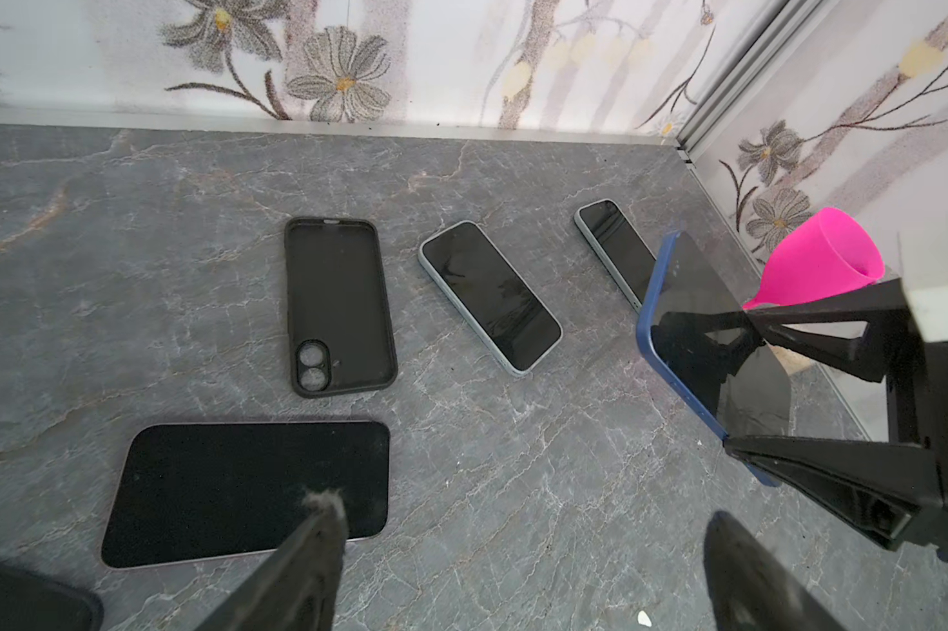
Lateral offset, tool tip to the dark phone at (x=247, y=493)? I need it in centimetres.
Probably 16.7 cm left.
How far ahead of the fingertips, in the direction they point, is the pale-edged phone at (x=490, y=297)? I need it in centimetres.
About 29.8 cm, forward only.
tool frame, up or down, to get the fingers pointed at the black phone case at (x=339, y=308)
Move down.
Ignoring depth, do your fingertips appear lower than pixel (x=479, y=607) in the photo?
No.
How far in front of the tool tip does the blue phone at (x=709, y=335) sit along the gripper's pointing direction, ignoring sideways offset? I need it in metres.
Approximately 0.123 m.
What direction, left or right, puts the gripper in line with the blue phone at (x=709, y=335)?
Right.
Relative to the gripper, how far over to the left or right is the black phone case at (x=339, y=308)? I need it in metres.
Estimate: 0.147 m left.
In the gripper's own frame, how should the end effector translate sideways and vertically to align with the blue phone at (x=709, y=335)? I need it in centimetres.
Shift 9.6 cm right and 3.4 cm down.
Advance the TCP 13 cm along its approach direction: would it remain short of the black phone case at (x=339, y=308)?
Yes
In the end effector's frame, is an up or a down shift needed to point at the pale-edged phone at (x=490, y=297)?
Move the gripper down.
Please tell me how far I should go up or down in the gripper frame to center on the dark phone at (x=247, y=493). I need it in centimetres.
Go 13.8 cm down.
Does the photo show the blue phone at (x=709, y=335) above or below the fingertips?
In the photo, the blue phone at (x=709, y=335) is above the fingertips.
